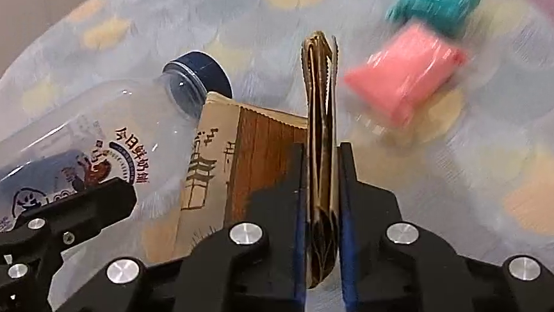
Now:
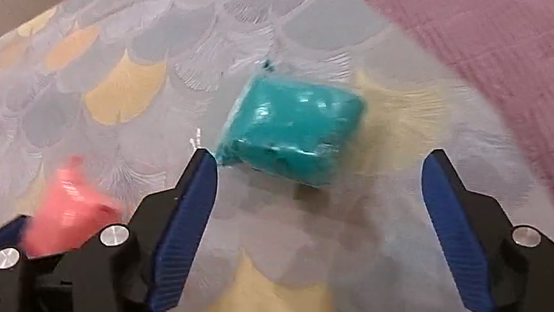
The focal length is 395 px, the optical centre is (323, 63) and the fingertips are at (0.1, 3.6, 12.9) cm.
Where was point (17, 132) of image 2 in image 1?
[188, 15]
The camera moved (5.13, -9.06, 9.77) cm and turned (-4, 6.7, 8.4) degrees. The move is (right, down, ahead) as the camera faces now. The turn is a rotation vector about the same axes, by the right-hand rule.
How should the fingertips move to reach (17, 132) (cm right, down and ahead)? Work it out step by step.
Same point in image 1: (188, 15)
Lens distortion: too large to triangulate
Depth ≈ 21.2 cm
Right of the camera ≈ -21.4 cm
Down from the camera ≈ 4.8 cm
Offset = (right, down, depth) - fingertips = (-21.4, 4.8, 21.2) - (0.1, 3.6, 12.9) = (-21.5, 1.2, 8.3) cm
Would the fingertips close on that exact spot? no
